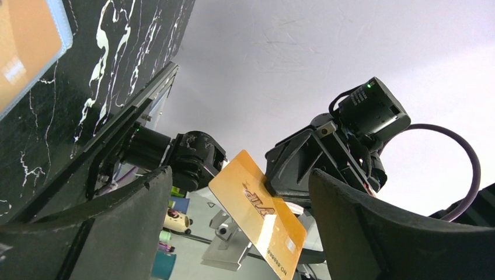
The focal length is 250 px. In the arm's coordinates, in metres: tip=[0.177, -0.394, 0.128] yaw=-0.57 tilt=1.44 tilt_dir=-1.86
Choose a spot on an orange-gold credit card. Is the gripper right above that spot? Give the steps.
Orange-gold credit card: at (272, 227)
Going straight down, the gripper lands at: (19, 89)
Offset right in the image ≈ -0.035 m (as if seen from straight overhead; perspective puts the point's pixel right of the landing spot)
Offset up in the image ≈ 0.000 m
Image right, in the arm's axes = (cos(yaw), sin(yaw)) = (cos(-0.57), sin(-0.57)) = (0.842, -0.540)
Image up, in the arm's axes = (-sin(yaw), cos(yaw)) = (0.540, 0.842)
Move = offset right * image right + offset up * image up = -0.035 * (0.842, -0.540) + 0.000 * (0.540, 0.842) = (-0.029, 0.019) m
Target = tip + move = (0.177, -0.394) + (-0.029, 0.019) = (0.148, -0.375) m
Length of the move = sqrt((-0.029)^2 + 0.019^2) = 0.035 m
Lined up (within 0.02 m)? 0.035 >= 0.02, so no
